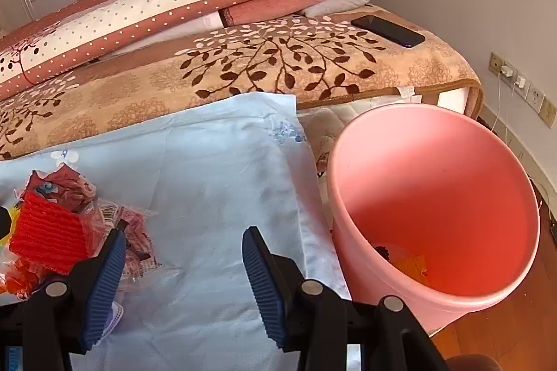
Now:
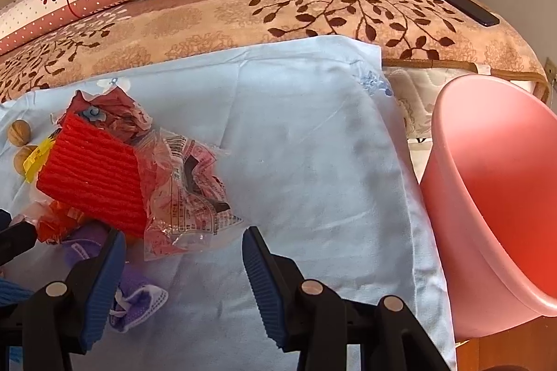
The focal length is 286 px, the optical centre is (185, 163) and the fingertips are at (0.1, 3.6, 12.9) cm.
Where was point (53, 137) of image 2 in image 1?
[17, 207]
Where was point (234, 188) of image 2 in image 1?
[159, 240]
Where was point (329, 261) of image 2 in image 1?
[235, 291]
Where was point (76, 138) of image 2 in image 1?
[35, 211]
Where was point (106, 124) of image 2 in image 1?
[59, 195]
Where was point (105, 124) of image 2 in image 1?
[58, 195]
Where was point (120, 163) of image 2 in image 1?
[69, 228]
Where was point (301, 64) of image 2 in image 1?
[220, 125]
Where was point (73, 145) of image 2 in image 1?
[33, 216]
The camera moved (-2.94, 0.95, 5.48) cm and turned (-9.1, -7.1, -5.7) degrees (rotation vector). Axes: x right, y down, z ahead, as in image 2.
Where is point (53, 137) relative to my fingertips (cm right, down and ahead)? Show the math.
Match in image 1: (17, 207)
Lens distortion: too large to triangulate
Depth ≈ 24.9 cm
Right of the camera ≈ -12.5 cm
Down from the camera ≈ -2.5 cm
From the fingertips = (right, down, depth) - fingertips = (-12.5, -2.5, 24.9) - (0.1, 3.6, 12.9) = (-12.6, -6.1, 12.0) cm
Between the fingers? no
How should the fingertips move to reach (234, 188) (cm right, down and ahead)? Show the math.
Match in image 1: (159, 240)
Lens distortion: small
With the camera's turn undone = (159, 240) rotated by (9.1, 7.1, 5.7) degrees = (190, 192)
Disparity in x = 190 - 234 = -44 px
Pixels from centre = 190 - 185 = 5 px
Depth = (focal length · move right - pixels from centre · move ahead) / disparity = (286 · (-2.94) - 5 · 5.48) / (-44) = (-840.84 - 27.4) / (-44) = -868.24 / (-44) = 19.7 cm
Right of the camera = (x - centre x) · depth / focal length = (234 - 185) · 19.7 / 286 = 3.4 cm
Down from the camera = (y - centre y) · depth / focal length = (188 - 163) · 19.7 / 286 = 1.7 cm
From the fingertips = (right, down, depth) - fingertips = (3.4, 1.7, 19.7) - (0.1, 3.6, 12.9) = (3.3, -1.9, 6.8) cm
Between the fingers? no
